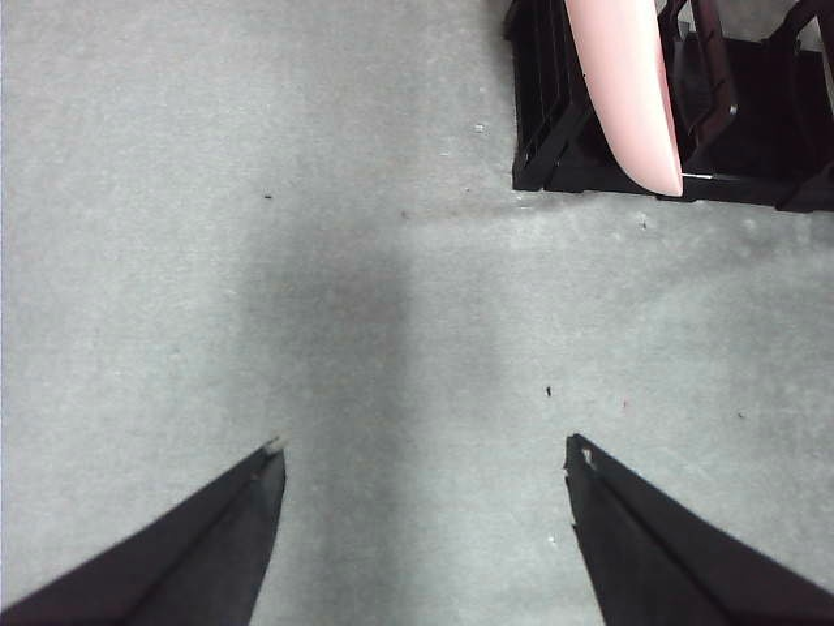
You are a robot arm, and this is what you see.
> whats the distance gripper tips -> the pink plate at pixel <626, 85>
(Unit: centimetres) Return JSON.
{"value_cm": 16.5}
